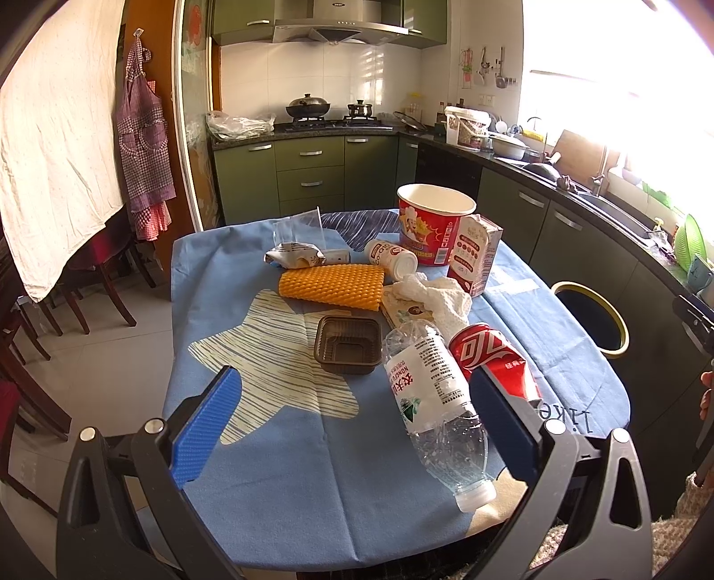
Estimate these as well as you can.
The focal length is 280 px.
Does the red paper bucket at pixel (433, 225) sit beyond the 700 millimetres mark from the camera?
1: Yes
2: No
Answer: 2
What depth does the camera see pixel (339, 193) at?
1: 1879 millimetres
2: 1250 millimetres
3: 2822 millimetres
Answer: 1
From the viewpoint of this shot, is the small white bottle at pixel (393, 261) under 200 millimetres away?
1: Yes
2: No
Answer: 2
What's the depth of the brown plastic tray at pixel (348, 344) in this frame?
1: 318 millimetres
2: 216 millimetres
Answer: 1
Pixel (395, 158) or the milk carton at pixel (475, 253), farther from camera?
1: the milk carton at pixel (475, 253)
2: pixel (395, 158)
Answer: 2
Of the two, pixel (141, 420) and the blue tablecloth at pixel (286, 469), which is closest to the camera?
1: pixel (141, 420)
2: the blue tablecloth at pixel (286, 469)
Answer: 2
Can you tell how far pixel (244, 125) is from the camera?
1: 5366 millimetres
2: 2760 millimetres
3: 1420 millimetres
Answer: 3
